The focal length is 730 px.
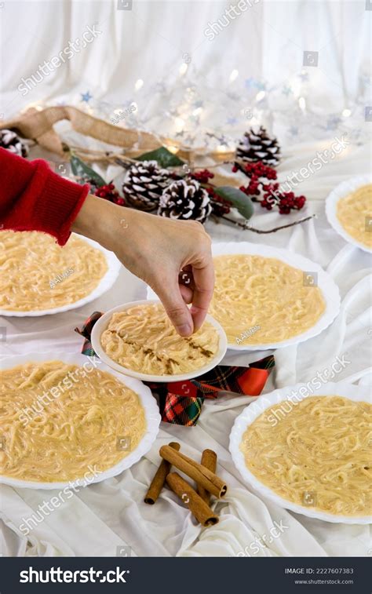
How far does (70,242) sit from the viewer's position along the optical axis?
9.45ft

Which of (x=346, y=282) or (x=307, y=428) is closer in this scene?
(x=307, y=428)

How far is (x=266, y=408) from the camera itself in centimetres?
210

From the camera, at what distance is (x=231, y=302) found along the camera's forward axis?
258 centimetres

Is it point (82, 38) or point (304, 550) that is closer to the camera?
point (304, 550)

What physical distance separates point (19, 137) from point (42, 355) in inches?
70.3

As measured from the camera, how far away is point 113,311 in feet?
7.45

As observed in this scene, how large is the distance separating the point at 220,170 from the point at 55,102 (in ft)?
4.09

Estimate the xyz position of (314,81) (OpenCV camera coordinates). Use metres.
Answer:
(0.80, -1.34, 4.52)

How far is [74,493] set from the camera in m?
1.86

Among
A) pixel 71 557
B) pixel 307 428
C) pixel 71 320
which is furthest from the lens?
pixel 71 320

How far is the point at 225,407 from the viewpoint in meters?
2.18

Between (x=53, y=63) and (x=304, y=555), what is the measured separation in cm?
352

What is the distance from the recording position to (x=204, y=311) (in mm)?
2109

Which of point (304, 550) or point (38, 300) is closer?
point (304, 550)

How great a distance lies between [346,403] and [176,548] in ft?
2.27

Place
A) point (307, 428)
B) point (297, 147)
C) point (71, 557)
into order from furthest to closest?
point (297, 147)
point (307, 428)
point (71, 557)

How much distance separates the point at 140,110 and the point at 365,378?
7.72 ft

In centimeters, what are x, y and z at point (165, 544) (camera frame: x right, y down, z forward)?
(-5, 60, 176)

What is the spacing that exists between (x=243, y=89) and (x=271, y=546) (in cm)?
317

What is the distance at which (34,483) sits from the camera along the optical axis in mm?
1814

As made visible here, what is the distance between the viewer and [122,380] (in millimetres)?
2164

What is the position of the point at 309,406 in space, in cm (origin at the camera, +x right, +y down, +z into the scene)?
(36, 32, 212)
